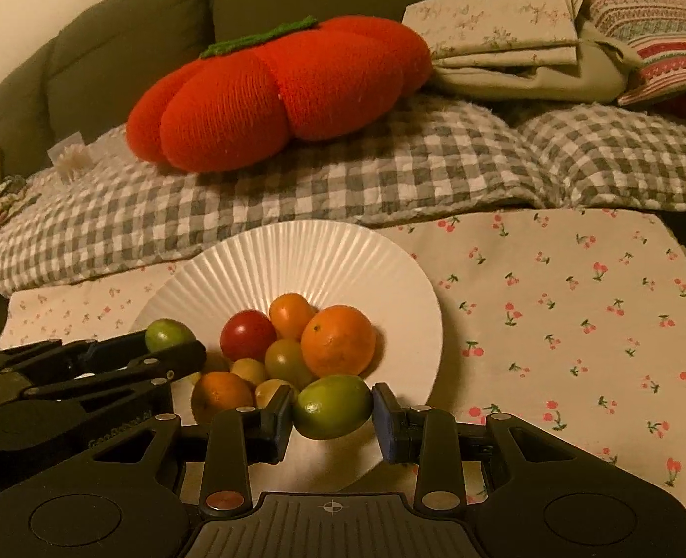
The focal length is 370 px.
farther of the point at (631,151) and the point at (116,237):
the point at (116,237)
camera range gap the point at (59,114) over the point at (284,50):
0.45 metres
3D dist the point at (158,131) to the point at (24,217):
0.38 metres
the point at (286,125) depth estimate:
0.30 metres
